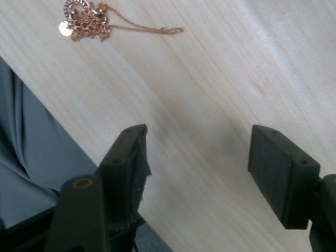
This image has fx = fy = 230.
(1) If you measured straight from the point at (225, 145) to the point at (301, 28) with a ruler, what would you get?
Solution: 6.4 centimetres
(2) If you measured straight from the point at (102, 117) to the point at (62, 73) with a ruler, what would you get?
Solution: 3.0 centimetres
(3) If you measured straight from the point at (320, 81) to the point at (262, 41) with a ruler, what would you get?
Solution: 3.4 centimetres
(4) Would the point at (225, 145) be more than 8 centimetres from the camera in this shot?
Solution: Yes
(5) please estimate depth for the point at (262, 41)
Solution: 10.3 centimetres
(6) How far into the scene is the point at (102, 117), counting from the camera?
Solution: 12.3 centimetres
